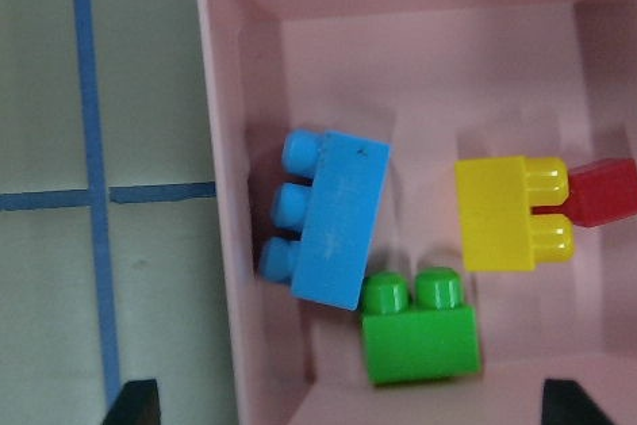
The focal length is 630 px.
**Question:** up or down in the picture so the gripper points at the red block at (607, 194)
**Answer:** up

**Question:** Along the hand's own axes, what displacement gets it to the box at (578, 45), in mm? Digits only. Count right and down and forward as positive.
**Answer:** [159, -106, 247]

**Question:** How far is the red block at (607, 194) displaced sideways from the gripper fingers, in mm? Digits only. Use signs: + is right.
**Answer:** 156

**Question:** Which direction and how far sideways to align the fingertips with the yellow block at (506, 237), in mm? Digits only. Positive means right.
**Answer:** 98

